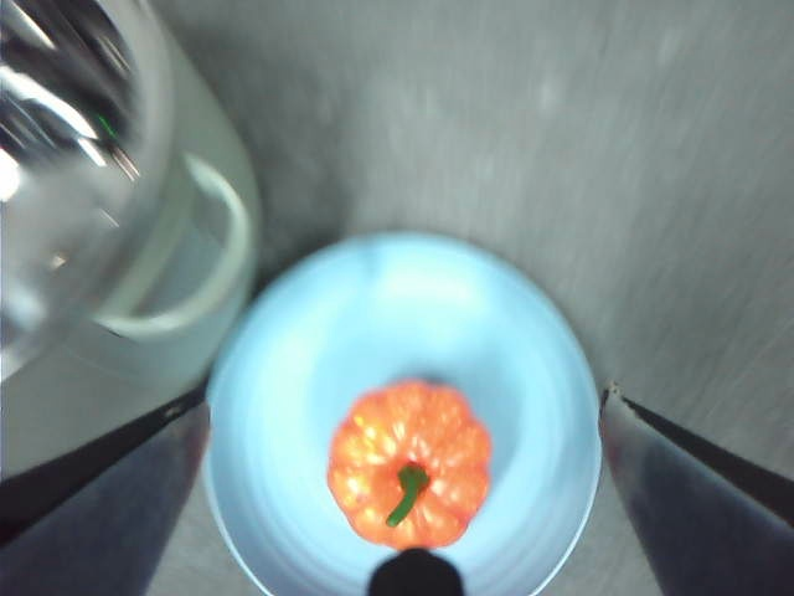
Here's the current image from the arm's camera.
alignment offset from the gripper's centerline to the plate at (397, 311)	left 0.5 centimeters, then down 5.1 centimeters
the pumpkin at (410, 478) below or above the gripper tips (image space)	below
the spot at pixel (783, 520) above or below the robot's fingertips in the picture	below
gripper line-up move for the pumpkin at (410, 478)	right 0.2 centimeters, then down 8.7 centimeters
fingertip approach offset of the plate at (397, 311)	18.0 centimeters
